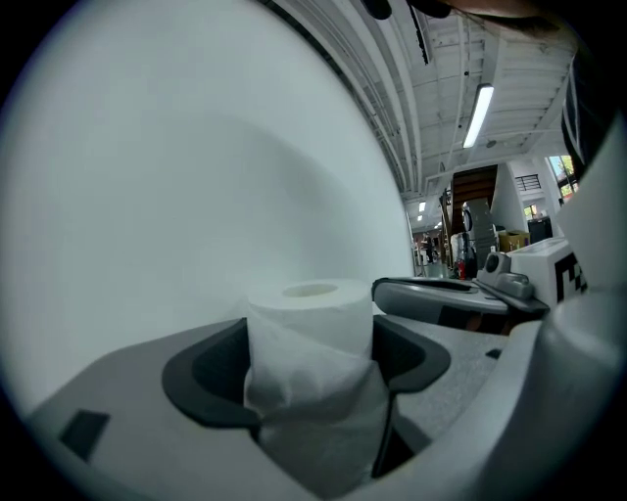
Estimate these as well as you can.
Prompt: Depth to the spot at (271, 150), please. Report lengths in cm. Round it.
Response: ~17 centimetres

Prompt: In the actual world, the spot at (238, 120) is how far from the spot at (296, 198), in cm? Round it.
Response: ~12 centimetres

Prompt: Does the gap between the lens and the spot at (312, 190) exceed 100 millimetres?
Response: yes

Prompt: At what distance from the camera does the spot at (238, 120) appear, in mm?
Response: ~133 millimetres

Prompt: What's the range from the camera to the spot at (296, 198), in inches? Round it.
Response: ~8 inches

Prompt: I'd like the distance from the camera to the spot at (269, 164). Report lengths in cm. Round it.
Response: ~16 centimetres

